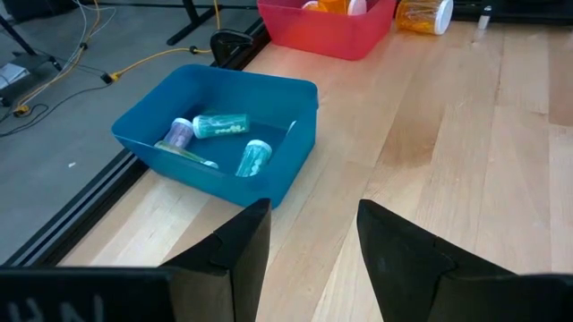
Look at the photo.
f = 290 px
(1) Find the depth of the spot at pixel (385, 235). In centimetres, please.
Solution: 8.1 centimeters.
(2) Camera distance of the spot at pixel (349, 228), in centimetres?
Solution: 25.1 centimeters.
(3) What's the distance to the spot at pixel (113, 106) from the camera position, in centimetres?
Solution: 214.0 centimeters.
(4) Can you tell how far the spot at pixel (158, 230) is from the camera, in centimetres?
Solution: 28.4 centimeters.
